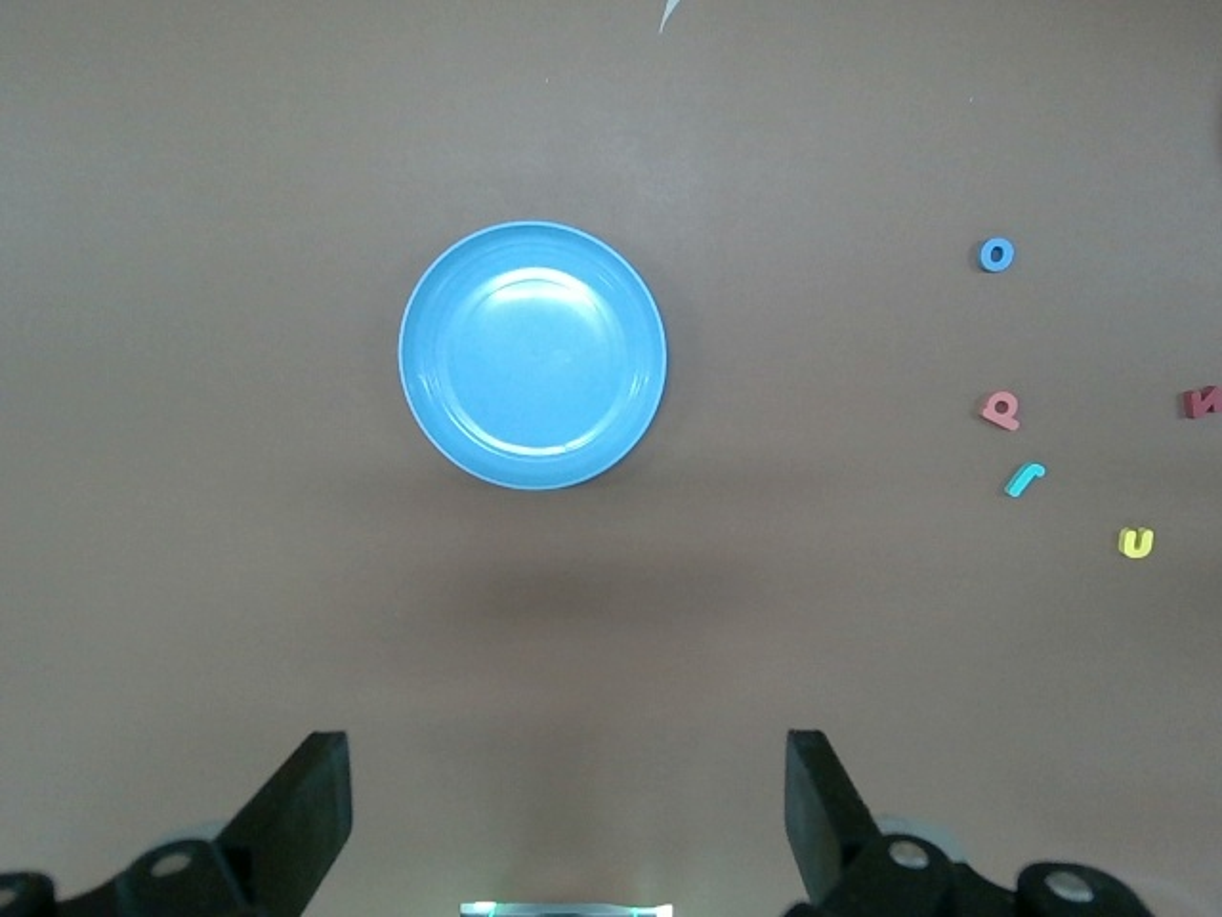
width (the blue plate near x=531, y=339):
19.5 centimeters
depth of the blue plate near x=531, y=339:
56.0 centimeters
